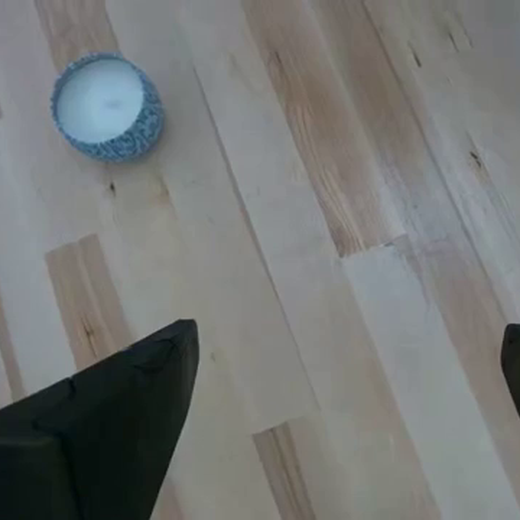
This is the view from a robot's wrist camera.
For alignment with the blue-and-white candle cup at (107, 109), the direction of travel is left.
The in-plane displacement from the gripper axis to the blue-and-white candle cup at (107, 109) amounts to 0.132 m left and 0.043 m up.
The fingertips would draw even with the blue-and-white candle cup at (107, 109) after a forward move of 0.199 m.
